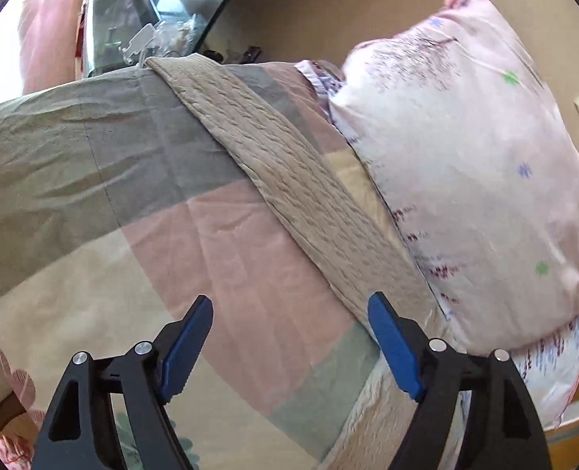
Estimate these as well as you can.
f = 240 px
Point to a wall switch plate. I don't see a wall switch plate.
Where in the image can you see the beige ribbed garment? [276, 173]
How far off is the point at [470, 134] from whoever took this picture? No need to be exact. Maybe 0.20 m.
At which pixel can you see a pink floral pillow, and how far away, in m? [470, 165], 0.22 m
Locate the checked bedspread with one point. [93, 196]
